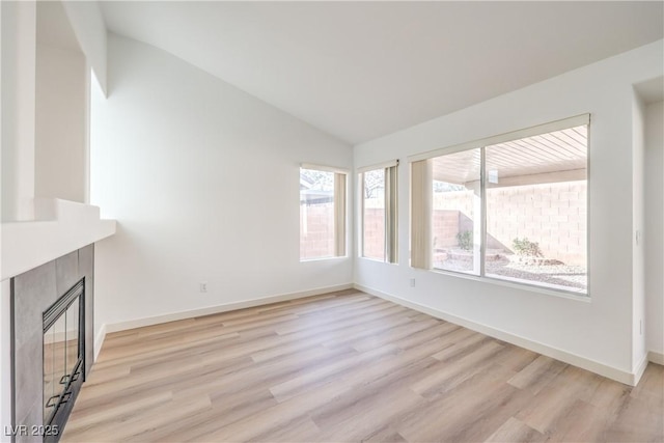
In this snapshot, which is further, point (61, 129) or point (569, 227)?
point (569, 227)

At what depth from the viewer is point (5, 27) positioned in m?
0.96

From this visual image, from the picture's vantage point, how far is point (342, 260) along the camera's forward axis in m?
4.88

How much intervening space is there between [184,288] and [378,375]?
264 cm

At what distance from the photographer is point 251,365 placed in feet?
7.81

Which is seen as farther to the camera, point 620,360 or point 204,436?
point 620,360

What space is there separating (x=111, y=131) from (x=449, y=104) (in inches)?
153

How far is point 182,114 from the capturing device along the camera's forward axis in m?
3.48

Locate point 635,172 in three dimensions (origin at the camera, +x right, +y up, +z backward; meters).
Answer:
(2.40, 0.39, -2.16)

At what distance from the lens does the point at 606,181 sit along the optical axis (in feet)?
7.34

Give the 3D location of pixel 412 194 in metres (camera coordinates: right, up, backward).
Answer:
(1.14, 0.38, -3.88)

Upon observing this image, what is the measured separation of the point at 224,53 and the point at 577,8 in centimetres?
324

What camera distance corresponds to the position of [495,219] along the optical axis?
3029 mm

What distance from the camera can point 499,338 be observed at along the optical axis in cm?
289

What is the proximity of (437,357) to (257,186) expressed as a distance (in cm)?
310

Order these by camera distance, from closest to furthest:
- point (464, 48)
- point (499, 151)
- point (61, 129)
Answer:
point (61, 129) < point (464, 48) < point (499, 151)

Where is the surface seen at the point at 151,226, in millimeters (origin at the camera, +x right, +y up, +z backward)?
(-2186, -63, -3309)

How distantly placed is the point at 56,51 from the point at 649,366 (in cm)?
537

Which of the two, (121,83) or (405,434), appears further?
(121,83)

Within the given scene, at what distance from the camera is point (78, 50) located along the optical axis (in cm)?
203

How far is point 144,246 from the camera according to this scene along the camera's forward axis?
3.26 m

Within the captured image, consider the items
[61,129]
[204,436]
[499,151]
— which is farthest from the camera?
[499,151]

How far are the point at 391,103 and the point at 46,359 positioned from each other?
12.2 feet
